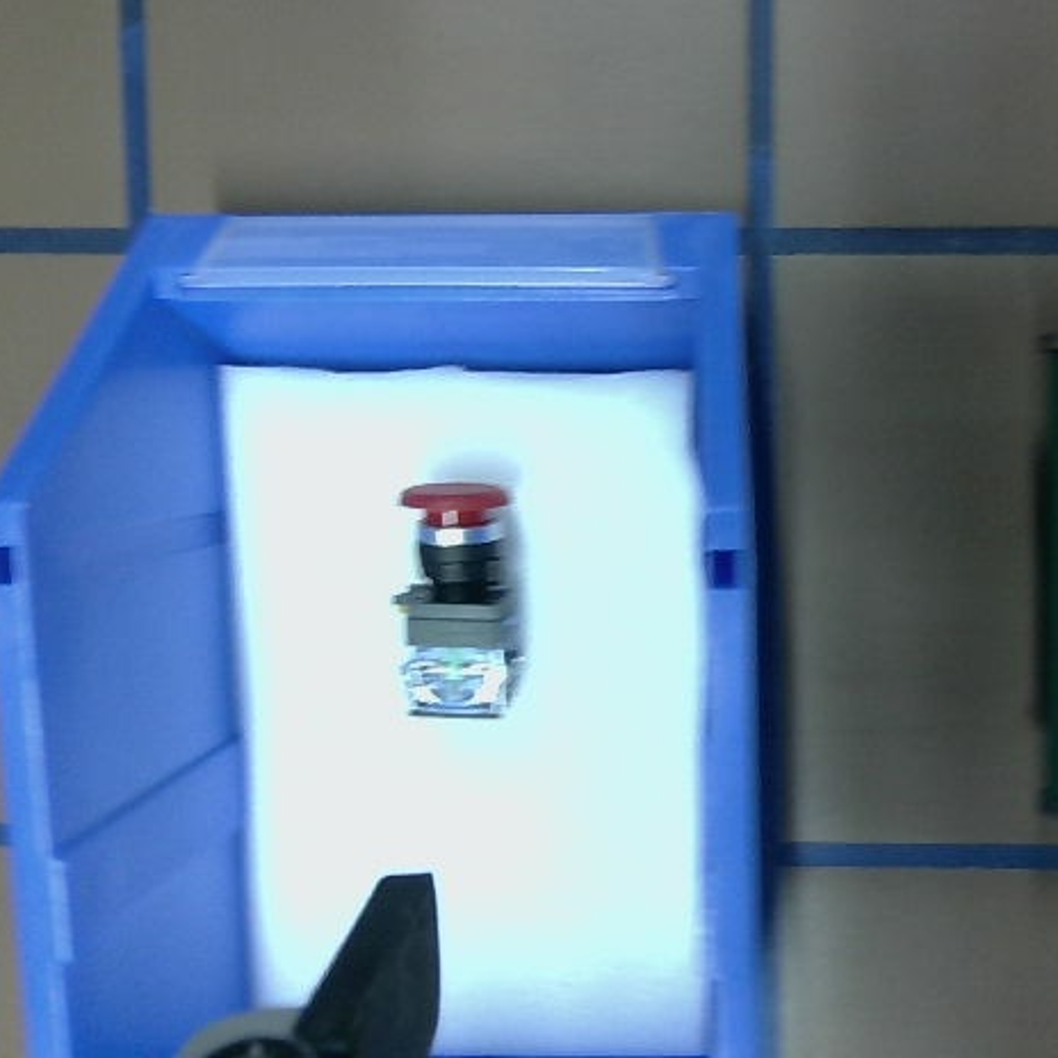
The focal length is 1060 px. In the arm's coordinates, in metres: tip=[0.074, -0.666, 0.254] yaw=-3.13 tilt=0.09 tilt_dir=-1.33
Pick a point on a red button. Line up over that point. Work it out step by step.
Red button: pixel (450, 505)
Spot straight below the gripper: (749, 727)
Gap right in the picture: about -0.093 m
Gap up in the picture: about 0.058 m
Picture right, in the arm's axes = (cos(yaw), sin(yaw)) = (cos(-3.13), sin(-3.13)) = (-1.000, -0.012)
Picture up, in the arm's axes = (-sin(yaw), cos(yaw)) = (0.012, -1.000)
Move = gap right * picture right + gap up * picture up = -0.093 * (-1.000, -0.012) + 0.058 * (0.012, -1.000) = (0.094, -0.057) m
New position = tip + move = (0.074, -0.666) + (0.094, -0.057) = (0.168, -0.723) m
Length of the move = sqrt(0.094^2 + (-0.057)^2) = 0.110 m
Lined up before moving (within 0.02 m)? 0.110 >= 0.02, so no
